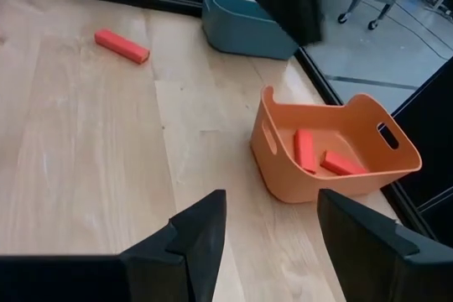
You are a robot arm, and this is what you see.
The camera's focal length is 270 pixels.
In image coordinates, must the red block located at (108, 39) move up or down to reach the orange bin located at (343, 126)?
down
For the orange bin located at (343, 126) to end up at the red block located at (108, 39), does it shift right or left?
left
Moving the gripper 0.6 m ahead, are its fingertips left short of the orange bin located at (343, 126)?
no
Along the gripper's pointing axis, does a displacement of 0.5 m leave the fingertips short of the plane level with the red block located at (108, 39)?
no
